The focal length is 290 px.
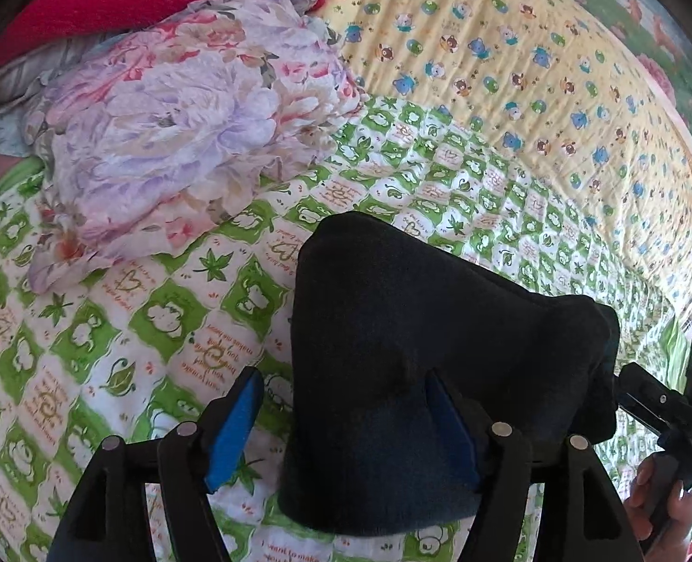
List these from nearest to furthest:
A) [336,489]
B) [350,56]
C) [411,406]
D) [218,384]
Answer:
1. [336,489]
2. [411,406]
3. [218,384]
4. [350,56]

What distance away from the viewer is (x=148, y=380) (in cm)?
11.9

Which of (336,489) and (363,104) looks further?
(363,104)

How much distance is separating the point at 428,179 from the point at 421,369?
28.7 centimetres

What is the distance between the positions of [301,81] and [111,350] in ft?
1.042

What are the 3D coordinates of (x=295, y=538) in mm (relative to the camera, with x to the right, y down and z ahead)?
(-25, 128, 98)

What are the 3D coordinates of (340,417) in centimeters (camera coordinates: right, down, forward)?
(-0.2, 5.0, 9.7)

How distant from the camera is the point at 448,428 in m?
0.080

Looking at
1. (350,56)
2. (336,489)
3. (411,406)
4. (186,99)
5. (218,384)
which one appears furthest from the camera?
(350,56)

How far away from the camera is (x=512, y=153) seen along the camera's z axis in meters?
0.395

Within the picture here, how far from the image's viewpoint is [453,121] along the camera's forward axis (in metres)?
0.388

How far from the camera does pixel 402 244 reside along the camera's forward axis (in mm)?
146

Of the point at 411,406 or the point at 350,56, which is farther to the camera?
the point at 350,56

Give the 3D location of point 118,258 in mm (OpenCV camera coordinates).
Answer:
(-139, -16, 135)

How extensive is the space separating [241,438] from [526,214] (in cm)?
43.4

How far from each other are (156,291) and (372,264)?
0.429 ft

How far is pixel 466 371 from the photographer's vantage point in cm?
12.9

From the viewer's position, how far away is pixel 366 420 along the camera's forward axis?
97mm

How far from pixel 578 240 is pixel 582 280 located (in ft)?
0.229

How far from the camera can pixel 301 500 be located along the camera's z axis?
8.6 centimetres

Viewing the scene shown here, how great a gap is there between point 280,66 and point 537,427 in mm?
382

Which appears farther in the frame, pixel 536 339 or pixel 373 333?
pixel 536 339

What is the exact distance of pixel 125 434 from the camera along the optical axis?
9.7cm
